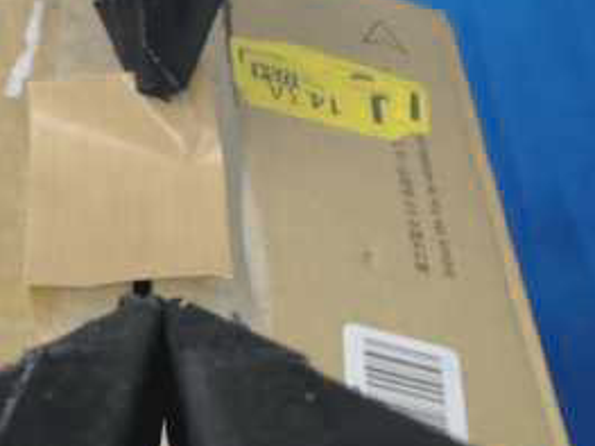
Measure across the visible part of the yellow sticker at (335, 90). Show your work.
Physical size ≈ 5.9 cm
Edge pixels: (235, 65), (428, 115)
Size in pixels = sqrt((428 - 235)^2 + (115 - 65)^2) = 199 px
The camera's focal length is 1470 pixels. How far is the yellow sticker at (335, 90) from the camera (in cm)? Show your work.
Depth = focal length * physical size / size in pixels = 1470 * 5.9 / 199 = 43.6 cm
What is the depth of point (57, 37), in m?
0.418
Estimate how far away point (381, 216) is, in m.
0.389
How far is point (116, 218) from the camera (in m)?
0.355
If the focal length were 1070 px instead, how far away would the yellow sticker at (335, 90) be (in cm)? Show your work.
Depth = focal length * physical size / size in pixels = 1070 * 5.9 / 199 = 31.7 cm
